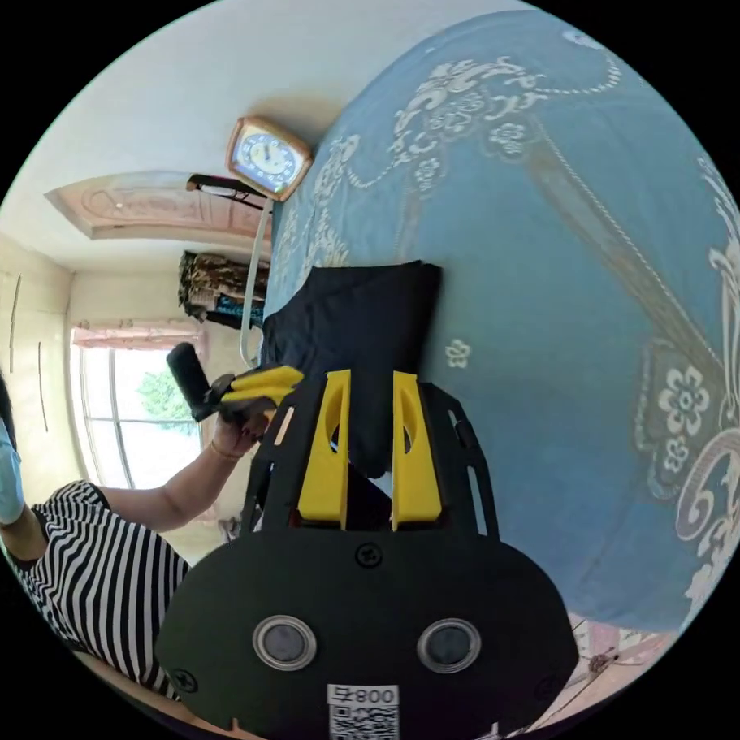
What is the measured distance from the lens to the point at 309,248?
0.427 metres

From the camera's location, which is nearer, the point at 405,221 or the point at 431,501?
the point at 431,501

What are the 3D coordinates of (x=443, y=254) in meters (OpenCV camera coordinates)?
(0.057, -0.091, 0.163)

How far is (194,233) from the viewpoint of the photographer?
1.165m

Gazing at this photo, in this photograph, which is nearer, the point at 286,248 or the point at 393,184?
the point at 393,184

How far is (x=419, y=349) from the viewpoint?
0.177 metres

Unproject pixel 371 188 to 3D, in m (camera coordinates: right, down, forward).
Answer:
(0.002, -0.245, 0.256)

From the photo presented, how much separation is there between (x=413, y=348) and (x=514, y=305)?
80 mm

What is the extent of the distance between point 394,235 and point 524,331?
0.167 m

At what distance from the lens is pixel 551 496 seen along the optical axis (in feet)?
0.288

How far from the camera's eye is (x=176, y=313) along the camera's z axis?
71.45 inches

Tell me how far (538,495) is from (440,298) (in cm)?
14.7

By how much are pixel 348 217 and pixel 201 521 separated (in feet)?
11.321

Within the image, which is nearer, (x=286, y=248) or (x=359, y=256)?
(x=359, y=256)

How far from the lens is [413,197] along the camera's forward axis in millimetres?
192

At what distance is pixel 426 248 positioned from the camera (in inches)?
7.01

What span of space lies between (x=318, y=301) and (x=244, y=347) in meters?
0.587

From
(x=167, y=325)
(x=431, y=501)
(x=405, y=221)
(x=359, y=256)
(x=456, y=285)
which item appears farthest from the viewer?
(x=167, y=325)

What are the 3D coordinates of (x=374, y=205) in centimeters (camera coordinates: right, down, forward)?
(0.5, -20.8, 24.9)

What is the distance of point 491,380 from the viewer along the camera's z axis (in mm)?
129

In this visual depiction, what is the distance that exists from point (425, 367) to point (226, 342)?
8.402ft

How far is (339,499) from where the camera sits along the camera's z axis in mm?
61

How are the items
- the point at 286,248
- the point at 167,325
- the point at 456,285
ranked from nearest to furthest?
the point at 456,285 → the point at 286,248 → the point at 167,325
